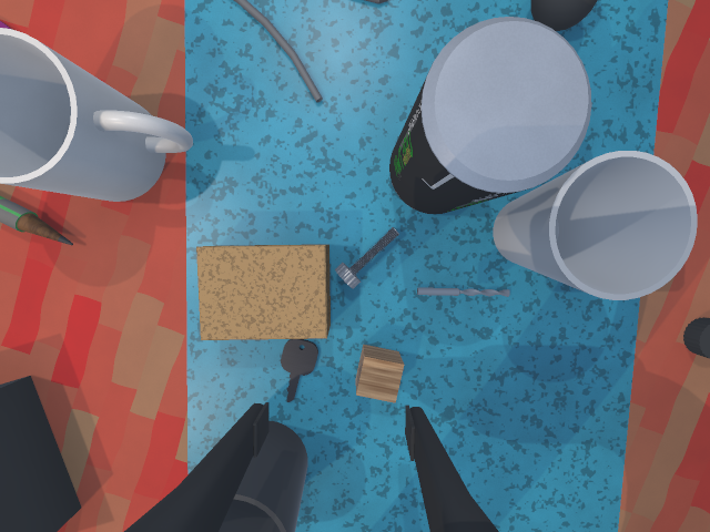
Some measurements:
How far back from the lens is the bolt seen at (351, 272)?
It's about 24.1 centimeters away.
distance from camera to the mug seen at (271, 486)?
About 20.2 centimeters.
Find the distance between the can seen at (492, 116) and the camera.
It's about 12.9 centimeters away.
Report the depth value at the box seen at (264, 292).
21.7 centimeters.
